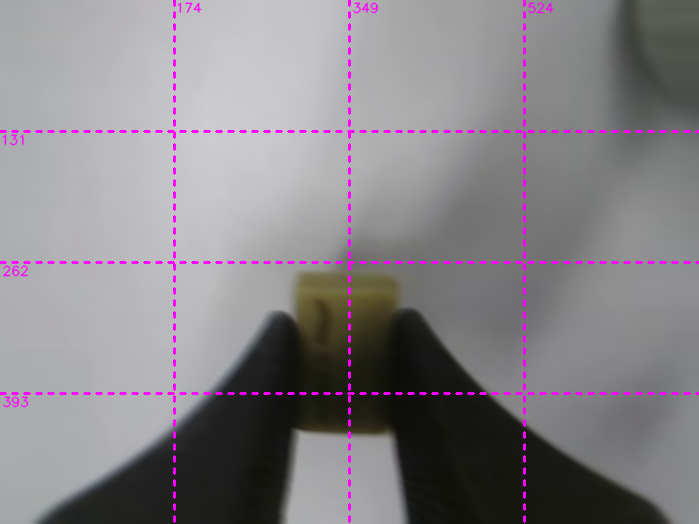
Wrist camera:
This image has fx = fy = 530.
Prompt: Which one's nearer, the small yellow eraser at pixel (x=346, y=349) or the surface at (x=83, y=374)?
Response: small yellow eraser at pixel (x=346, y=349)

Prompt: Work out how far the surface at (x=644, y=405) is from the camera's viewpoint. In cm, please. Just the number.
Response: 16.3

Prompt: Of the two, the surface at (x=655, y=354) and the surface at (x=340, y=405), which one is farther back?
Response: surface at (x=655, y=354)

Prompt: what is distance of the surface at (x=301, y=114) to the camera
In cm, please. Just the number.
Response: 13.5

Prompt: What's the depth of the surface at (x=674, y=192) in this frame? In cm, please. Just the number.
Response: 14.2

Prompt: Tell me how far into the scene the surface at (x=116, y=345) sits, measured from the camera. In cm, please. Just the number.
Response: 15.7

